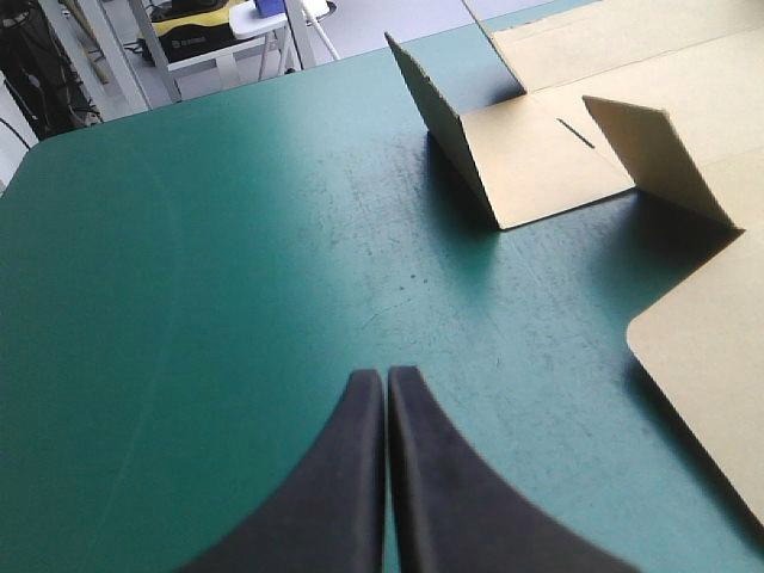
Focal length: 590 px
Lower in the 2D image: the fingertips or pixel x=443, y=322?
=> The fingertips.
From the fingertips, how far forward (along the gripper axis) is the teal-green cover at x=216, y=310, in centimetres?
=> About 27.6 centimetres.
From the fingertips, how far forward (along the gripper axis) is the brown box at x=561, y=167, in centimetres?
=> About 36.4 centimetres.
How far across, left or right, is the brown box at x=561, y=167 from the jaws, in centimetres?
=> Right: 14.8 centimetres.
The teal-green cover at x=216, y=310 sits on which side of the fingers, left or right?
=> Left.
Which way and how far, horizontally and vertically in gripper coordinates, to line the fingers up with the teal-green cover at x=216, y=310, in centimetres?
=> Left: 11.2 centimetres, down: 11.1 centimetres.
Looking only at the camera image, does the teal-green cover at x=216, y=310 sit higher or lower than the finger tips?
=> Higher.
